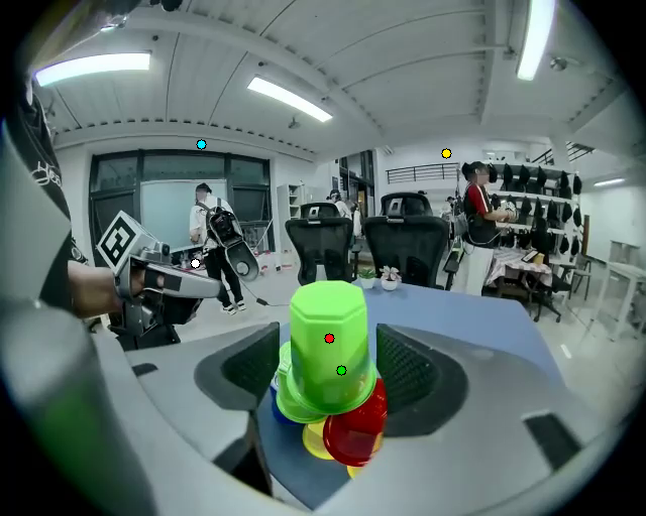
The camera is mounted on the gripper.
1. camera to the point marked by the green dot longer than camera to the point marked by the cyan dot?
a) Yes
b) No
b) No
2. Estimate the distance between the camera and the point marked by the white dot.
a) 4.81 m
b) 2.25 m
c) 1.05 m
b) 2.25 m
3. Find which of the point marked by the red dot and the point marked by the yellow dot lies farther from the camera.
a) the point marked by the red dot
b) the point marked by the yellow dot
b) the point marked by the yellow dot
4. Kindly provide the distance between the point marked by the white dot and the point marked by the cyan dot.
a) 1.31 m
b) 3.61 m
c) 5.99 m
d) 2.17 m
d) 2.17 m
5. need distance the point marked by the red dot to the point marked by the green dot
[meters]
0.03 m
